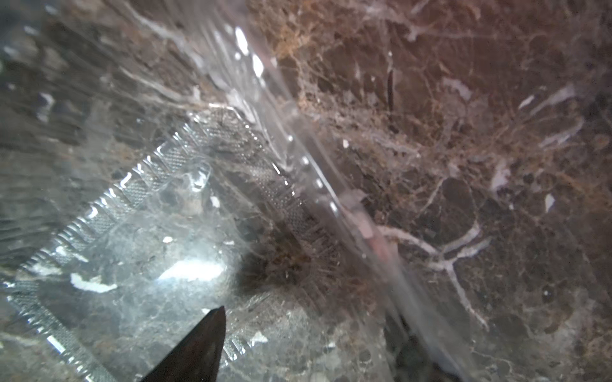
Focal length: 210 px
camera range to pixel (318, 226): 0.107 m
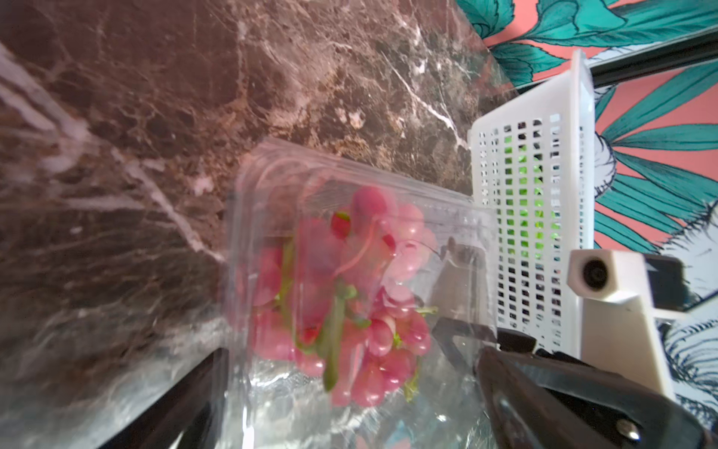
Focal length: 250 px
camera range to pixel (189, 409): 0.073 m
